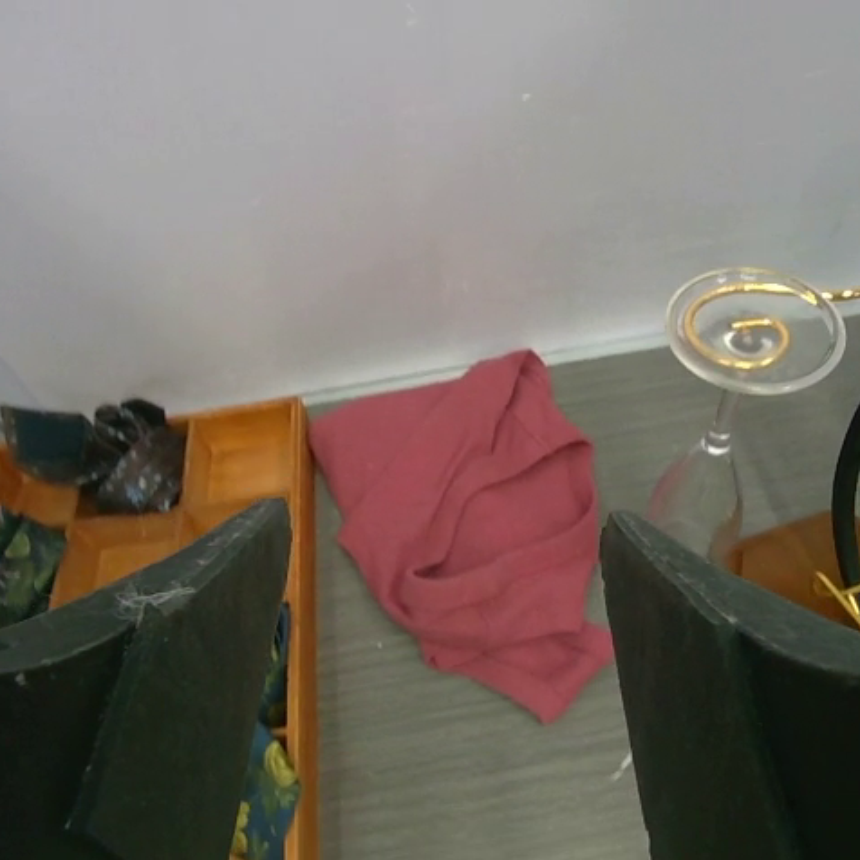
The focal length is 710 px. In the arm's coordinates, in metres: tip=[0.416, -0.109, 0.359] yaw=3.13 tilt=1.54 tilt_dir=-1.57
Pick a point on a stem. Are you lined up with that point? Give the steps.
Stem: at (716, 441)
Going straight down, the gripper lands at: (499, 814)
Offset right in the image ≈ 0.116 m
Offset up in the image ≈ 0.131 m
Image right, in the arm's axes = (cos(yaw), sin(yaw)) = (cos(3.13), sin(3.13)) = (-1.000, 0.012)
Image up, in the arm's axes = (-sin(yaw), cos(yaw)) = (-0.012, -1.000)
Move = offset right × image right + offset up × image up = 0.116 × (-1.000, 0.012) + 0.131 × (-0.012, -1.000) = (-0.118, -0.130) m
Goal = tip + move = (0.416, -0.109) + (-0.118, -0.130) = (0.298, -0.239) m
Length of the move = √((-0.118)² + (-0.130)²) = 0.176 m
Lined up (within 0.02 m)? 0.176 ≥ 0.02, so no
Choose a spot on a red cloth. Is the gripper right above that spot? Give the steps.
Red cloth: at (459, 479)
Going straight down, the gripper lands at: (499, 814)
Offset right in the image ≈ -0.022 m
Offset up in the image ≈ 0.219 m
Image right, in the arm's axes = (cos(yaw), sin(yaw)) = (cos(3.13), sin(3.13)) = (-1.000, 0.012)
Image up, in the arm's axes = (-sin(yaw), cos(yaw)) = (-0.012, -1.000)
Move = offset right × image right + offset up × image up = -0.022 × (-1.000, 0.012) + 0.219 × (-0.012, -1.000) = (0.019, -0.219) m
Goal = tip + move = (0.416, -0.109) + (0.019, -0.219) = (0.435, -0.328) m
Length of the move = √(0.019² + (-0.219)²) = 0.220 m
Lined up (within 0.02 m)? 0.220 ≥ 0.02, so no
